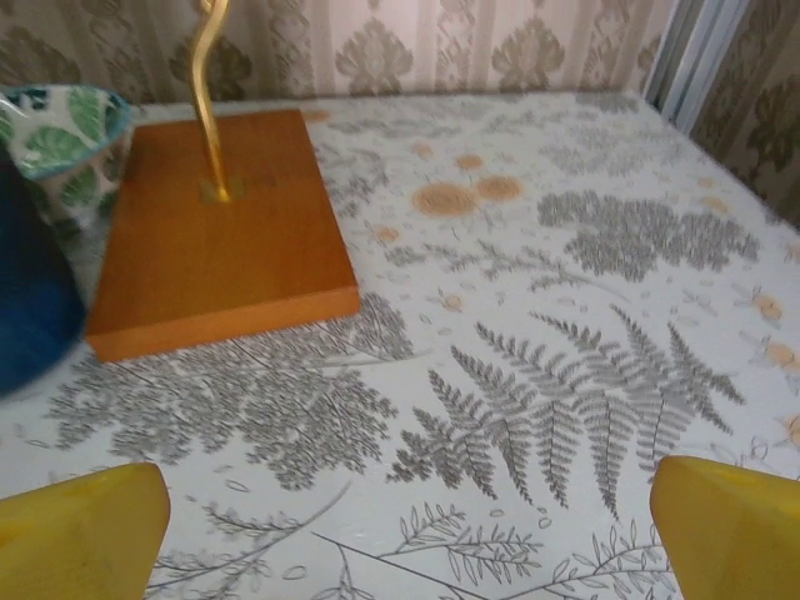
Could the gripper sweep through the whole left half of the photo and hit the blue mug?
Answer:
yes
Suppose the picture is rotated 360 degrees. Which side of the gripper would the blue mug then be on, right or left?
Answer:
left
